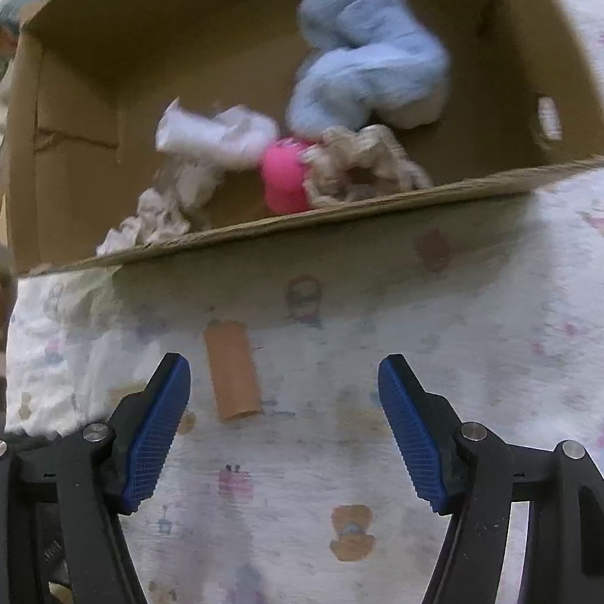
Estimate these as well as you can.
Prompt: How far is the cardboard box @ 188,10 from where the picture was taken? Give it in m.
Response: Roughly 0.211 m.

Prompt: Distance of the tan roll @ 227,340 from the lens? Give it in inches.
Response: Roughly 7.5 in.

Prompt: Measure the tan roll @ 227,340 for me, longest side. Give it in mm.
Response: Roughly 53 mm.

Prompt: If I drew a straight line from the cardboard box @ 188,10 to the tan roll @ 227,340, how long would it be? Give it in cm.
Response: Roughly 23.3 cm.

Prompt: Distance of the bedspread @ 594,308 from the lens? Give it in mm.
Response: Roughly 113 mm.

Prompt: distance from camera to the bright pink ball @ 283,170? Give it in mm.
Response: Roughly 165 mm.

